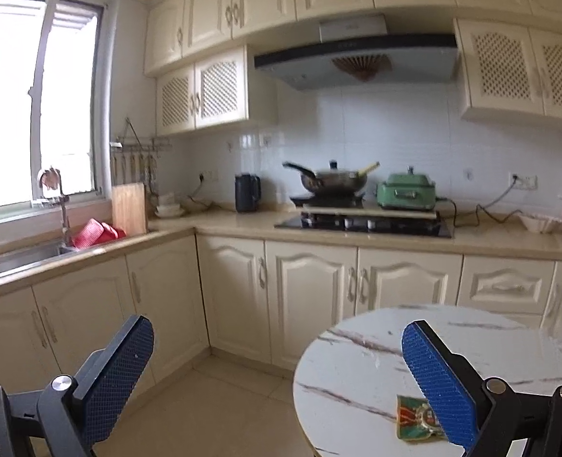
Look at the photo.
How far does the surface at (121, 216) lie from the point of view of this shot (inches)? 56.7 inches
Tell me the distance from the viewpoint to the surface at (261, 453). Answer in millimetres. 853 millimetres
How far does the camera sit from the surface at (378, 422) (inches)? 10.2 inches
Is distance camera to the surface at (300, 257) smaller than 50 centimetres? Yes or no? No
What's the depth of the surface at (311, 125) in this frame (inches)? 68.4 inches
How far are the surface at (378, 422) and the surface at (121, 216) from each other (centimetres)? 154.8 centimetres
